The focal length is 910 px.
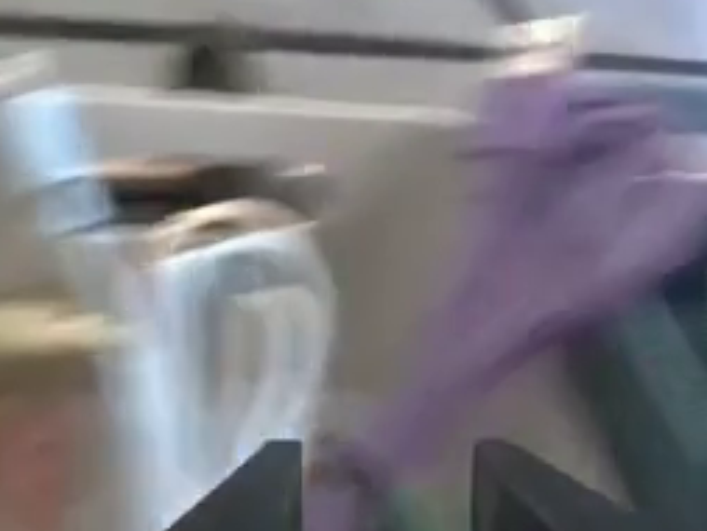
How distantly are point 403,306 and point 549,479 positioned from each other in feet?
0.372

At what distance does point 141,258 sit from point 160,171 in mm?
19

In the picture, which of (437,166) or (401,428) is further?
(437,166)

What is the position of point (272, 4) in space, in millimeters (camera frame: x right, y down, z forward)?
(-185, -582, 2067)

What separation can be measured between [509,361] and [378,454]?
2.8 centimetres

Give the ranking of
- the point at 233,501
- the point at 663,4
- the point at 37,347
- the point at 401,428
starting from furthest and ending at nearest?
the point at 663,4
the point at 37,347
the point at 401,428
the point at 233,501

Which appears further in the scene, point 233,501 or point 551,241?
point 551,241

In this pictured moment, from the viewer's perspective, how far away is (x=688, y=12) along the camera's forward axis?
8.759 feet

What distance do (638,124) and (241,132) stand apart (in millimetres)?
74

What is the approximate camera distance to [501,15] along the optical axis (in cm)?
233.7

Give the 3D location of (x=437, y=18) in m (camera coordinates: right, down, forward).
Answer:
(0.197, -0.590, 2.234)

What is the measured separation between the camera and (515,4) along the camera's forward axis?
2.399 metres

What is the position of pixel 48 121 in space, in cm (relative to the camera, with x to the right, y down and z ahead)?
(-5.4, -2.5, 16.1)

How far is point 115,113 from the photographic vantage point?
169mm

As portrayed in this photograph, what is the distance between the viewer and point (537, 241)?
0.164 metres

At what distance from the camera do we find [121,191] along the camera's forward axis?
6.84 inches

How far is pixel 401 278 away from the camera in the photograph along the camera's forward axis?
20.2 centimetres

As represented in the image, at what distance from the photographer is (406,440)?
159mm

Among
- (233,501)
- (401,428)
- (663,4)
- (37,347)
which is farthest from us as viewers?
(663,4)

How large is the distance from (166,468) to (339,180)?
70 mm

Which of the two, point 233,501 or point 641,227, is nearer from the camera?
point 233,501

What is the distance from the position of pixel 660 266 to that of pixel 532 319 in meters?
0.026

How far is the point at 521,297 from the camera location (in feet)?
0.526
